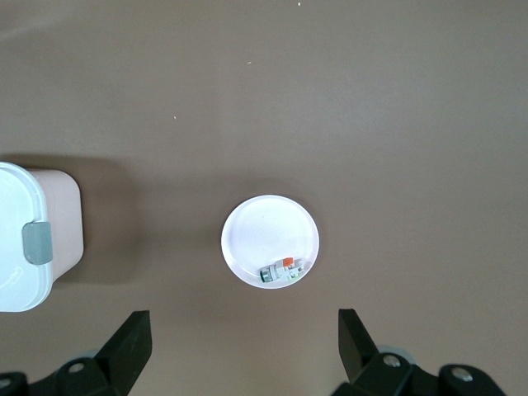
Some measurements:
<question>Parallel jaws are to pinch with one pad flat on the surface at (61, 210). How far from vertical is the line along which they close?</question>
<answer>Around 78 degrees</answer>
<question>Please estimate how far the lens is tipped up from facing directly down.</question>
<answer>Around 10 degrees</answer>
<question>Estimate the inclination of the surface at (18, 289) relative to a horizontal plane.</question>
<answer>Around 1 degree</answer>
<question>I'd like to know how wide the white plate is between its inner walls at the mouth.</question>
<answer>Around 17 cm</answer>
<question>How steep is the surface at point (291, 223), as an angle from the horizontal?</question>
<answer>Around 2 degrees</answer>
